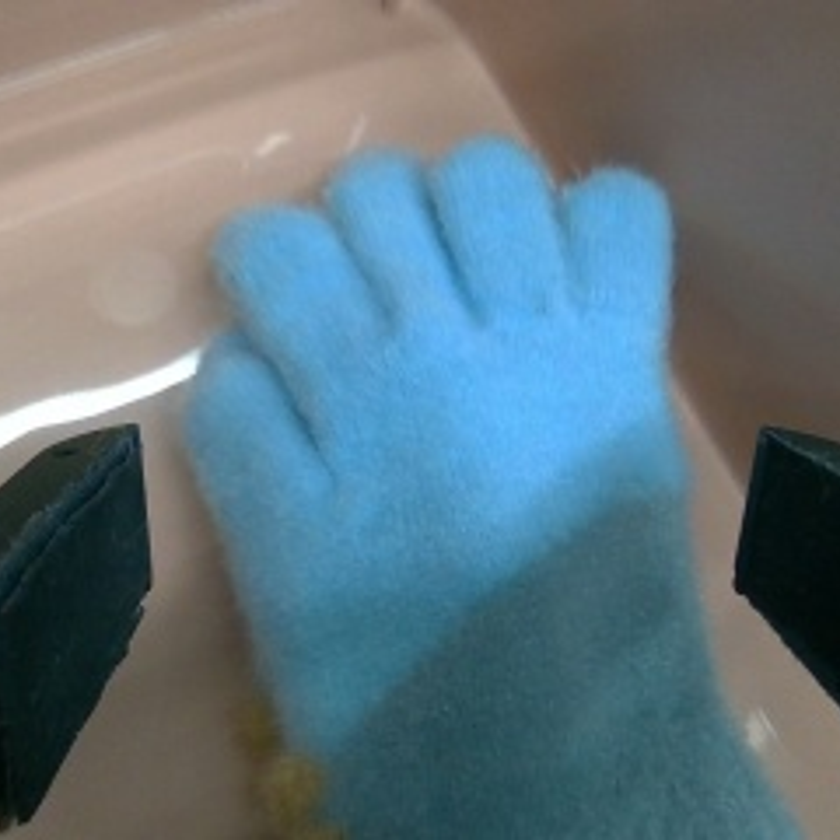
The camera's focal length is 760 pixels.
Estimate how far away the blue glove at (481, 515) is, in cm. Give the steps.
True size ≈ 7.2 cm
Edges: (230, 567), (683, 474)
Apparent size = √((683 - 230)² + (567 - 474)²) = 462 px
Depth = focal length · true size / apparent size = 760 · 7.2 / 462 = 11.8 cm
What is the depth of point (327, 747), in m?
0.09
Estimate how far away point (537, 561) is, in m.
0.10
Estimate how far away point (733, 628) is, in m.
0.14
